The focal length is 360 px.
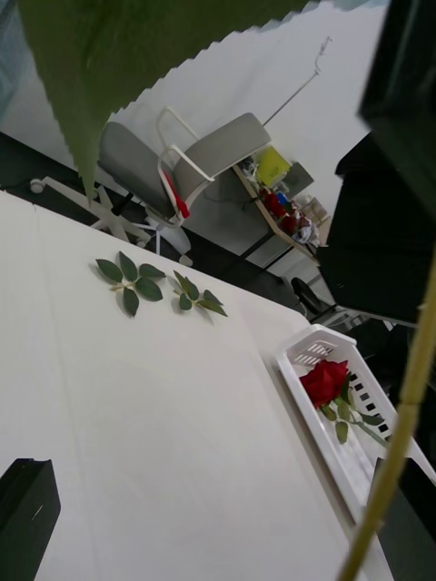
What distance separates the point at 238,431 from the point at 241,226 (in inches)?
106.97

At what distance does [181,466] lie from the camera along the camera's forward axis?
38.4 cm

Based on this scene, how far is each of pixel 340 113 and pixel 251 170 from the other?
0.777m

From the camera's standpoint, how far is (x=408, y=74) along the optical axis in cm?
7.7

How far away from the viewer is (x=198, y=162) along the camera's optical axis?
1.724 m

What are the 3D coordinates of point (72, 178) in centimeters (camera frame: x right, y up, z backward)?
(-83.4, 65.3, -205.6)

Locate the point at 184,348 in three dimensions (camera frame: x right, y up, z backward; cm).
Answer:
(-4.6, -8.5, -52.9)

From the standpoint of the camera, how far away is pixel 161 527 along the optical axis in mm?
322

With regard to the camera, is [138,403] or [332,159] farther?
[332,159]

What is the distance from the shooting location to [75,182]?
2.069 meters

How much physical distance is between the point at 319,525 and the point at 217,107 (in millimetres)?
2158

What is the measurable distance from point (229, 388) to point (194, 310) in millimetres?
147

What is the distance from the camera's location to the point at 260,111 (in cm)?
223.5

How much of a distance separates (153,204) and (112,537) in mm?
1454

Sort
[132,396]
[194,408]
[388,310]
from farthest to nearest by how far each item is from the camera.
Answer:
1. [194,408]
2. [132,396]
3. [388,310]

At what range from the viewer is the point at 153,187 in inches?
61.82

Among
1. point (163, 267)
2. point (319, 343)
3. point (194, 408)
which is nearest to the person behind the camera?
point (194, 408)

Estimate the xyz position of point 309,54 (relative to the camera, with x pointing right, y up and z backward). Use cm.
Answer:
(54.4, 137.8, -205.5)

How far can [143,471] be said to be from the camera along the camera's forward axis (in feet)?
1.132

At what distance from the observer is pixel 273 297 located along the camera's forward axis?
3532 mm

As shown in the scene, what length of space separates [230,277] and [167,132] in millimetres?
1285

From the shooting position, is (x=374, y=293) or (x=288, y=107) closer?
(x=374, y=293)

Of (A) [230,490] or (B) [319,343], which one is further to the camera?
(B) [319,343]
